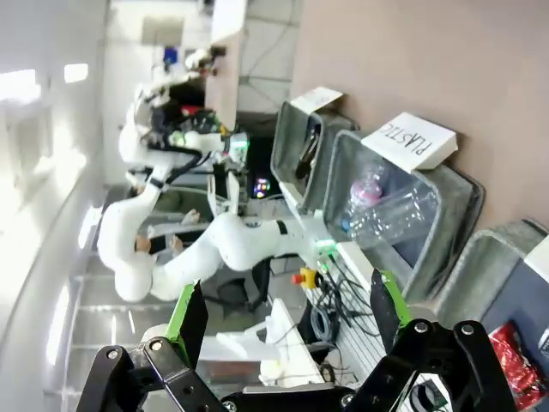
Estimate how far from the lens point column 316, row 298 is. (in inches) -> The depth is 43.9 in.
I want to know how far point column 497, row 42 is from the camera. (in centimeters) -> That's 31.1 cm.
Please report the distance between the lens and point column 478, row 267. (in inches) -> I'd estimate 13.5 in.
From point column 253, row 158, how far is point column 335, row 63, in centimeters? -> About 134.5 cm.
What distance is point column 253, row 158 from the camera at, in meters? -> I'd estimate 2.037 m.
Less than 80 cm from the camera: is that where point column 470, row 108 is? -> yes
